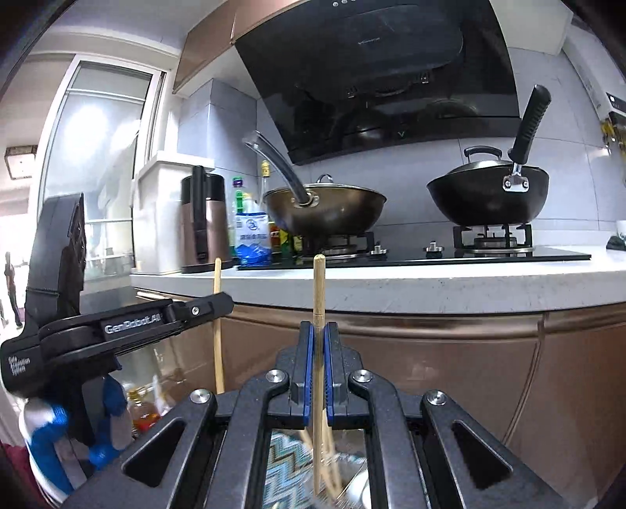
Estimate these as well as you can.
Let me know the depth of the spot at (352, 244). Use inches. Roughly is fine. Say it as you would aloud.
Answer:
Twenty-six inches
Distance of the spot at (473, 182) from the lens (inches)? Roughly is fine. Say it as you would aloud.
Answer:
Fifteen inches
Depth to the spot at (432, 82), please. Use inches. Roughly is fine. Say it as you would aloud.
Answer:
Twenty inches
